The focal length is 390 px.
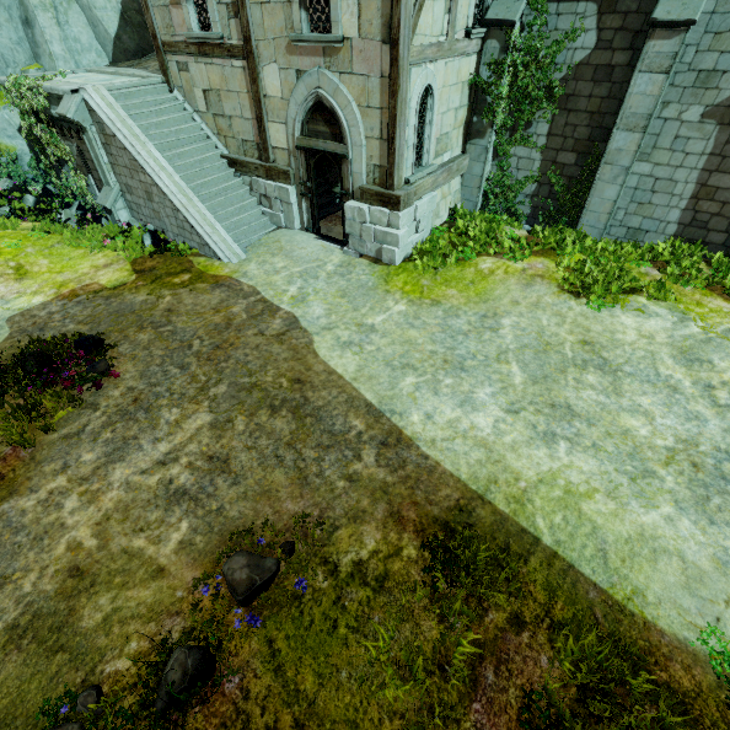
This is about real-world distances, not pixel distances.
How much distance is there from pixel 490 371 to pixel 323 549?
4.50m

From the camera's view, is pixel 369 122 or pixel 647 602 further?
pixel 369 122

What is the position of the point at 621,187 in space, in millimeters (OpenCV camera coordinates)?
(6589, -4579, 10127)

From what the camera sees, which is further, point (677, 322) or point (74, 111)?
point (74, 111)

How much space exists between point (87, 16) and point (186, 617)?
1958cm

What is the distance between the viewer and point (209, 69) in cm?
1085

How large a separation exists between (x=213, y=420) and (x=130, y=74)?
13057mm

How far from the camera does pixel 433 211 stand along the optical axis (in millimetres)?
11430

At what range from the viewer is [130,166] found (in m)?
11.1

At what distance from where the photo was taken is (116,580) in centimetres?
499

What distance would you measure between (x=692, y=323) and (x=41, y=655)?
38.7 feet

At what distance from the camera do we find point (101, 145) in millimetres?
11320

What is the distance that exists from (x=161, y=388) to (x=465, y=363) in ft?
19.4

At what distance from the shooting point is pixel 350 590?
16.1 ft

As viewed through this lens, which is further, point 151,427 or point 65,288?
point 65,288

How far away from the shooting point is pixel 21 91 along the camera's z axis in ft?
38.4

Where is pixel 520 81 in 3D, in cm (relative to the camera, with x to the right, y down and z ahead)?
(417, -762, 1049)

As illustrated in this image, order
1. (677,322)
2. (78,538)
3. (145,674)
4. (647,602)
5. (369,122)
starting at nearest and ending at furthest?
1. (145,674)
2. (647,602)
3. (78,538)
4. (677,322)
5. (369,122)

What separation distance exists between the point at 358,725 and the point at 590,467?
4611mm

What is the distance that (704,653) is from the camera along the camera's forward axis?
441cm

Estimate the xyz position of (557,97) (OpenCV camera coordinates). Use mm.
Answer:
(5018, -6987, 10216)

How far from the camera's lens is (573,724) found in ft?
12.6

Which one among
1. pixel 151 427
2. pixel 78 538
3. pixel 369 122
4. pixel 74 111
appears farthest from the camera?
pixel 74 111
